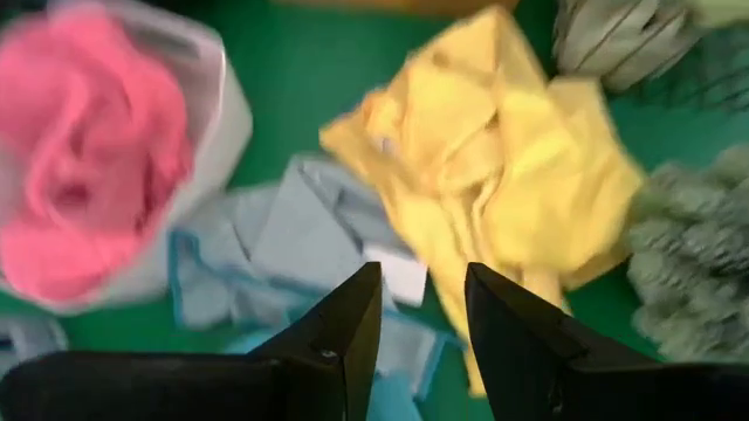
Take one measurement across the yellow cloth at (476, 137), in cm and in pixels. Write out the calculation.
Actual span ≈ 21.9 cm
Edges: (416, 54), (581, 283)
Span in the image = √((581 − 416)² + (283 − 54)²) = 282 px
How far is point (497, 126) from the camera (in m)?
0.267
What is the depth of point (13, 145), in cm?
24.5
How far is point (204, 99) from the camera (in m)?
0.333
